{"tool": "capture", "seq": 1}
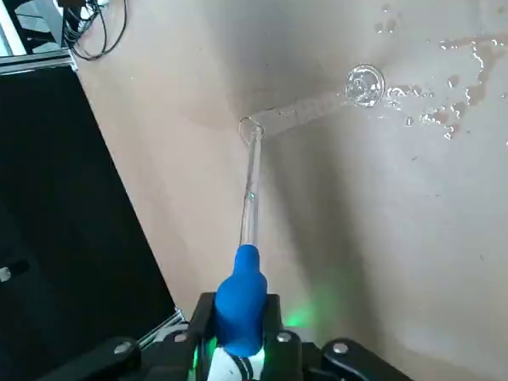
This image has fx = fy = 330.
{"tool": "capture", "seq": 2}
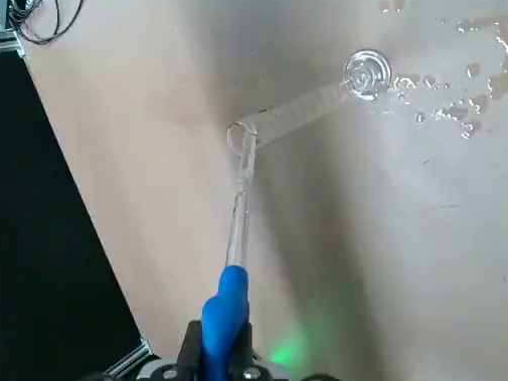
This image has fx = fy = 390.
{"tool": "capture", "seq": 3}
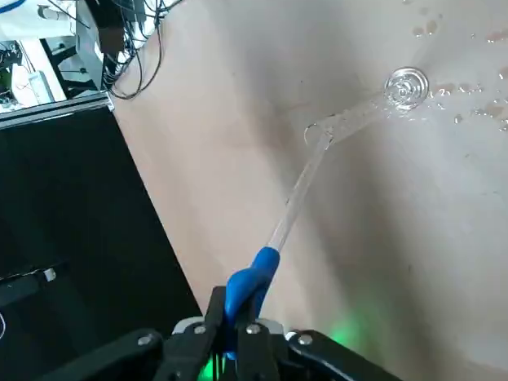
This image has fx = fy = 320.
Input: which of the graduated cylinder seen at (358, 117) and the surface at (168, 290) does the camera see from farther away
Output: The surface at (168, 290).
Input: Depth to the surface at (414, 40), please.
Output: Approximately 0.431 m.
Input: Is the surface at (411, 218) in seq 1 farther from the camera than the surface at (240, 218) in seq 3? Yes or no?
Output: No.
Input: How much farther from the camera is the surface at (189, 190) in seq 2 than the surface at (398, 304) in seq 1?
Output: 0.263 m.
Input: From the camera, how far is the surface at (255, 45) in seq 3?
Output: Approximately 0.634 m.
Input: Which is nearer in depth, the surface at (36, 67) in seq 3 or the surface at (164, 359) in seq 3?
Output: The surface at (164, 359) in seq 3.
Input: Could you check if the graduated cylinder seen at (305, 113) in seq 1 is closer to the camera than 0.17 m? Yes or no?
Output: No.
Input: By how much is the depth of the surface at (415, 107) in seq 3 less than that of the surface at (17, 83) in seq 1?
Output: 0.671 m.
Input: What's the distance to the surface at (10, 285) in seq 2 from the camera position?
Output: Approximately 1.168 m.
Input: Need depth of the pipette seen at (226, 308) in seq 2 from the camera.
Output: Approximately 0.143 m.
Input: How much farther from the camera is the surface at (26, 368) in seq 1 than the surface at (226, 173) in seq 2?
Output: 0.403 m.
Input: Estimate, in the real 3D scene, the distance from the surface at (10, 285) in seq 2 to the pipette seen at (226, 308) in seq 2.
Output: Approximately 1.292 m.
